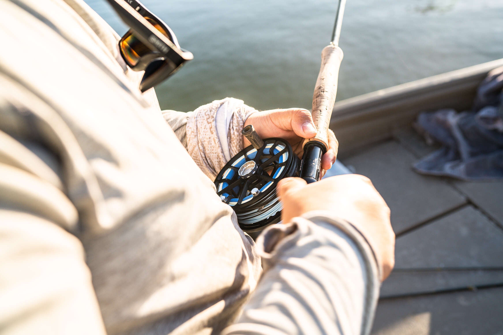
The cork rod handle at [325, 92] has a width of 3 cm.
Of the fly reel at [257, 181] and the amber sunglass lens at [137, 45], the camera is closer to the amber sunglass lens.
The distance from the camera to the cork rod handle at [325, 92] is 47 cm.
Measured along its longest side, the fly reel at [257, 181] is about 11 cm.
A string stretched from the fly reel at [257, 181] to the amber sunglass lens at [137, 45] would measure 21 cm.
